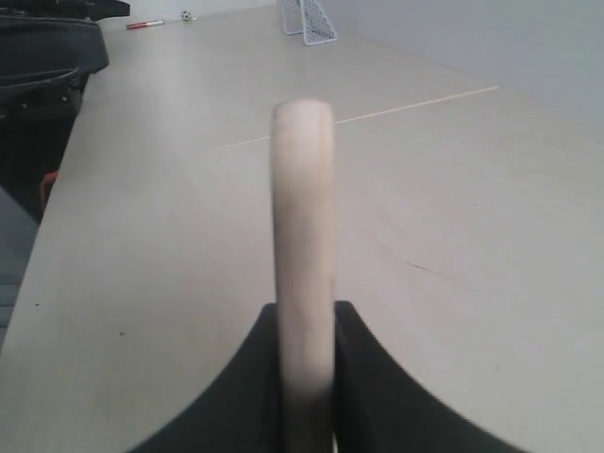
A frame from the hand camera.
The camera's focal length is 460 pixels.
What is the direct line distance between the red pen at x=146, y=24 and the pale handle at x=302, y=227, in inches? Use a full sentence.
The vector from the red pen at x=146, y=24 to the pale handle at x=302, y=227 has a length of 73.2 inches.
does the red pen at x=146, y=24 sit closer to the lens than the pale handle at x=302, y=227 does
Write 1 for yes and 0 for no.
0
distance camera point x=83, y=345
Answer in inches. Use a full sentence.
Point x=83, y=345 lies at roughly 14.3 inches from the camera.
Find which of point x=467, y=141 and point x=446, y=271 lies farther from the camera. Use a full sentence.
Of the pair point x=467, y=141 and point x=446, y=271, the one farther out is point x=467, y=141.
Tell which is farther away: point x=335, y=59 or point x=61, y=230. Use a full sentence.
In this photo, of point x=335, y=59 and point x=61, y=230, the more distant one is point x=335, y=59.
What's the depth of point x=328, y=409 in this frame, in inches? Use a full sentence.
The depth of point x=328, y=409 is 3.5 inches.
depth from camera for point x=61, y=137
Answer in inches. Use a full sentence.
Judging by eye, point x=61, y=137 is 36.1 inches from the camera.
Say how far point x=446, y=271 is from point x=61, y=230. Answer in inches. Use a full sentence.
Point x=61, y=230 lies at a distance from point x=446, y=271 of about 16.0 inches.
